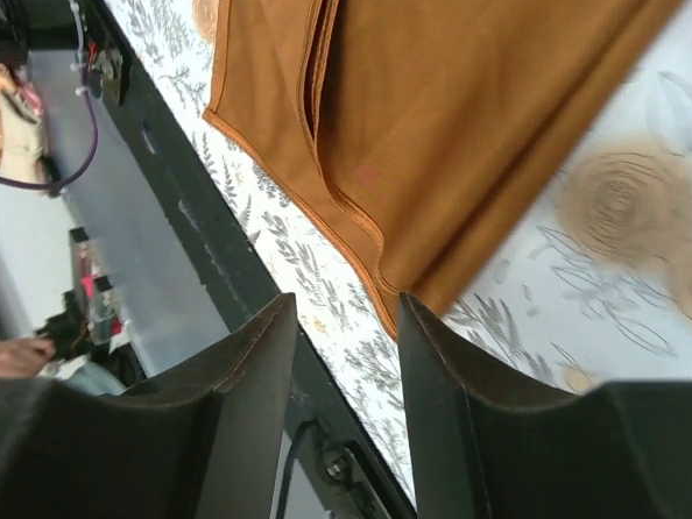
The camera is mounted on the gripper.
measured depth of the cloth @ [412, 99] (mm): 206
sideways offset of the cloth @ [412, 99] from fingertips (mm): 29 right
forward end effector travel left to the floral sheet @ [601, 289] (mm): 17
